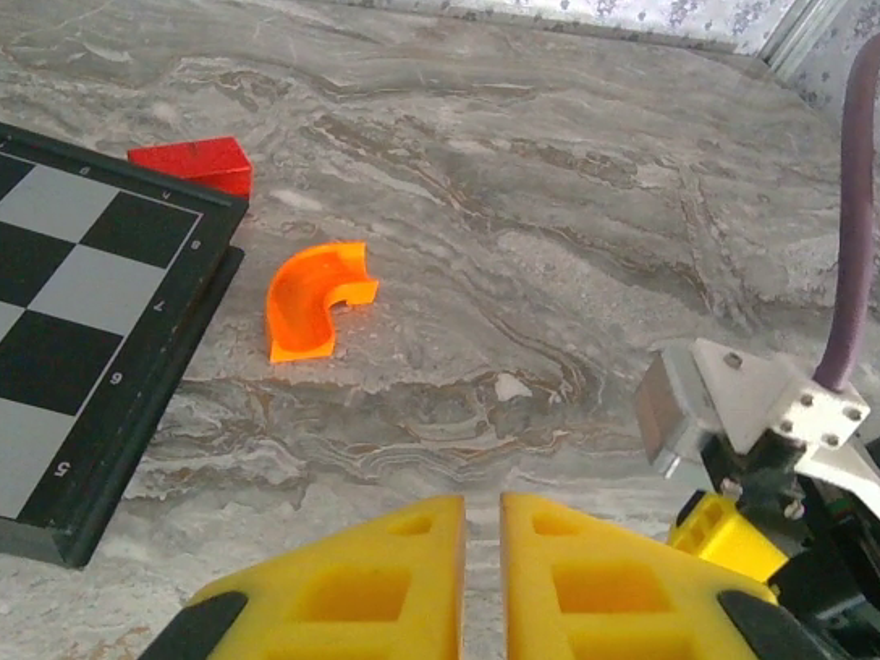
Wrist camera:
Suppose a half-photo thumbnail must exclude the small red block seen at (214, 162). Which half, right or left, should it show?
Right
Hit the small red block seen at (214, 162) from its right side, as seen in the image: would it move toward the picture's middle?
No
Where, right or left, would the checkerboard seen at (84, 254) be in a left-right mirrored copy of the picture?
Right
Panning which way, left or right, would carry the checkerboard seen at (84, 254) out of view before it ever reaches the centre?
Right
